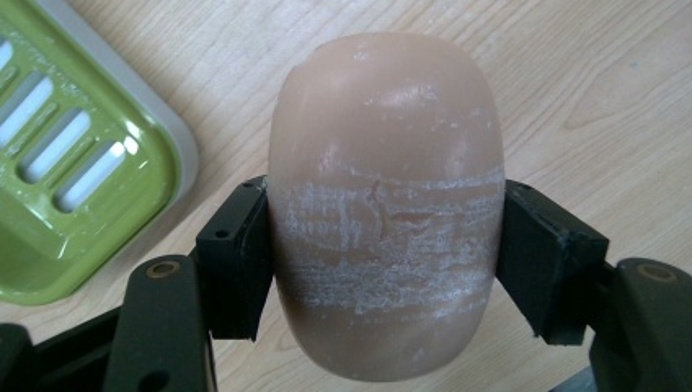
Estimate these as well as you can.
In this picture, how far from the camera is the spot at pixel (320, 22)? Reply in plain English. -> From the viewpoint of this photo, the spot at pixel (320, 22) is 141 millimetres away.
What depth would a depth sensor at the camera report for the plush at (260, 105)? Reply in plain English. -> This photo doesn't show any plush.
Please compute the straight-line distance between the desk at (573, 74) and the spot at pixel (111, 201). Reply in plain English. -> The desk at (573, 74) and the spot at pixel (111, 201) are 206 millimetres apart.
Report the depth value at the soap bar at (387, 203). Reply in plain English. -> From the lens, the soap bar at (387, 203) is about 72 millimetres away.
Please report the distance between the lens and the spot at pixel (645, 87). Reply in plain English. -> The scene depth at the spot at pixel (645, 87) is 156 millimetres.
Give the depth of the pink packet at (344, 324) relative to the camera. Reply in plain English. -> I can't find the pink packet in this picture.
